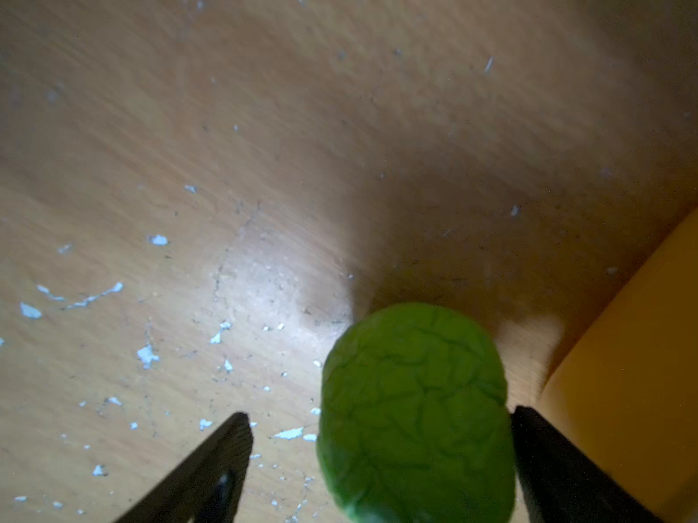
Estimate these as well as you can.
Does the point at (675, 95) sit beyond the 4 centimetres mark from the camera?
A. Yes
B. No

A

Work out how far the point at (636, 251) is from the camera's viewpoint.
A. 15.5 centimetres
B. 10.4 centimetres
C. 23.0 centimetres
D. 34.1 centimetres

B

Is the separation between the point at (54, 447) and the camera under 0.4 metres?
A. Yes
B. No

A

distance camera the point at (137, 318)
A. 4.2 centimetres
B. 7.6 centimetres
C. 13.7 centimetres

C

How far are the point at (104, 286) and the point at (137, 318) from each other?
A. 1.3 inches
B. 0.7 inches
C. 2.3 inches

B

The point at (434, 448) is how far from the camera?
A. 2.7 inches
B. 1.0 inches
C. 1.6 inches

A

